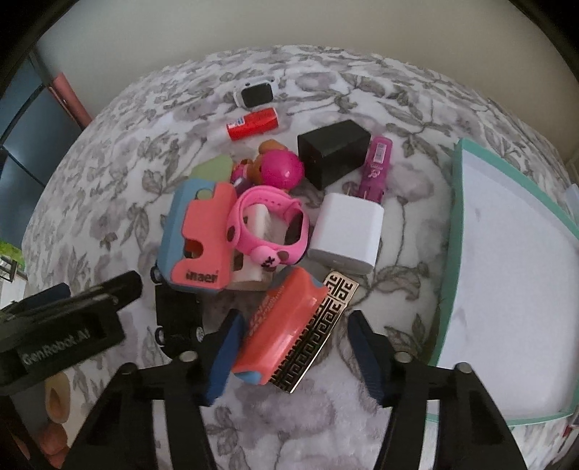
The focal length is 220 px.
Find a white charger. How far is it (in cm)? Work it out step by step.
Position in the image: (347, 235)
Endpoints: (315, 225), (379, 243)
Size in the image = √((379 - 315)² + (243 - 225)²) = 66 px
Actual size ≈ 4.1 cm
Distance = focal length · actual size / size in the image = 220 · 4.1 / 66 = 13.7 cm
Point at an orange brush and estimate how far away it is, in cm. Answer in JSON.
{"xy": [286, 321], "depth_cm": 10.7}
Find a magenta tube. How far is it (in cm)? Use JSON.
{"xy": [376, 166], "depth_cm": 16.5}
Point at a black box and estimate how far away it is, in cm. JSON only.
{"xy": [332, 151], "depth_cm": 14.0}
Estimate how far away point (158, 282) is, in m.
0.14
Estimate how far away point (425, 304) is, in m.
0.13
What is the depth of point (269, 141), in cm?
15.5
